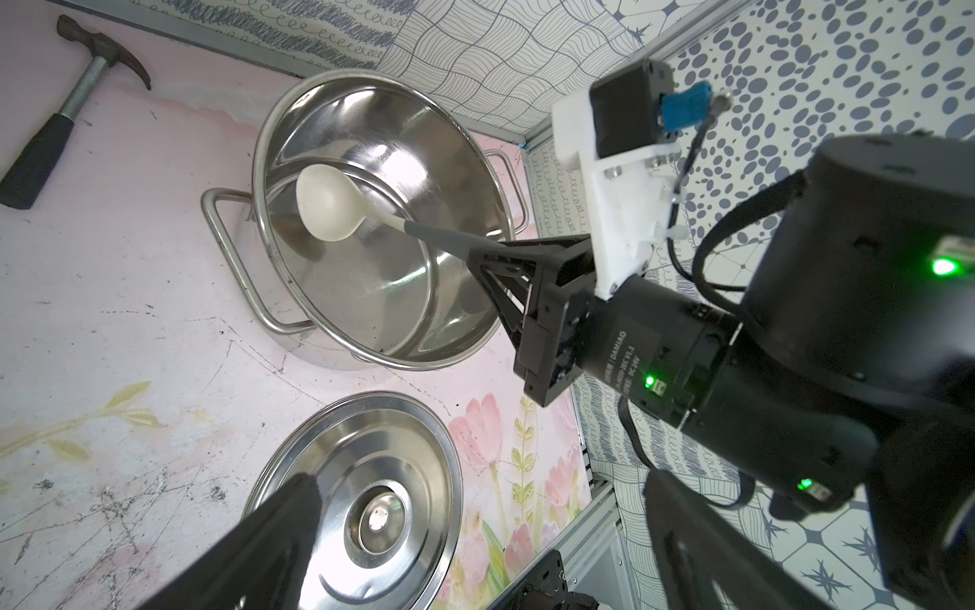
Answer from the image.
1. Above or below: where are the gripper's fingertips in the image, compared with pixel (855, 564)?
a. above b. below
a
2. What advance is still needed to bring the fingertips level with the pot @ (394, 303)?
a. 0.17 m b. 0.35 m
b
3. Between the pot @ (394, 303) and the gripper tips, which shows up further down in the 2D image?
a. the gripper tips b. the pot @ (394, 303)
a
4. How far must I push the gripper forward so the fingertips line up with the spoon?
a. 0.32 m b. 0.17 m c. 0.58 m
a
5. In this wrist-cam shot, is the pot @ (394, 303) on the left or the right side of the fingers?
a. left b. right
a
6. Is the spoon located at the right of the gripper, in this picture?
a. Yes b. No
b
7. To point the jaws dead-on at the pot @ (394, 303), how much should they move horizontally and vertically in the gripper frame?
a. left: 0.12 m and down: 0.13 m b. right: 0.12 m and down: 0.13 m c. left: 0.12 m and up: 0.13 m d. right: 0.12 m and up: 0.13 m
a
